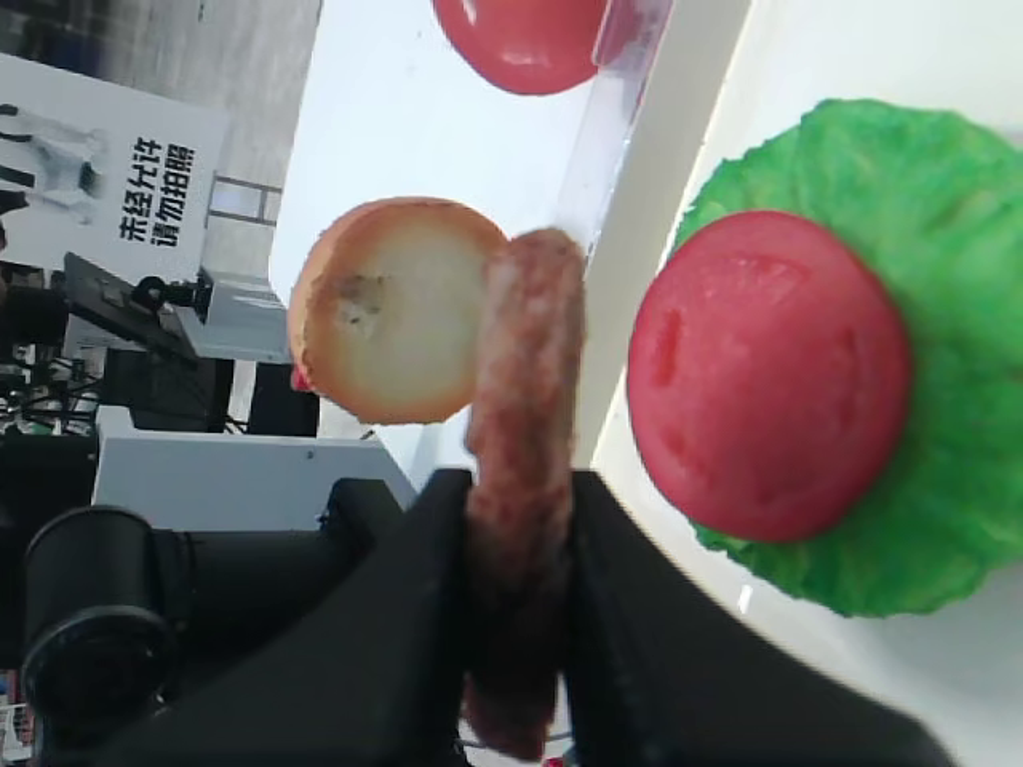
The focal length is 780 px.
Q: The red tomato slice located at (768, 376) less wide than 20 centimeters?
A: Yep.
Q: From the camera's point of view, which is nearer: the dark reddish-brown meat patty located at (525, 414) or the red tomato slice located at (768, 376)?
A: The dark reddish-brown meat patty.
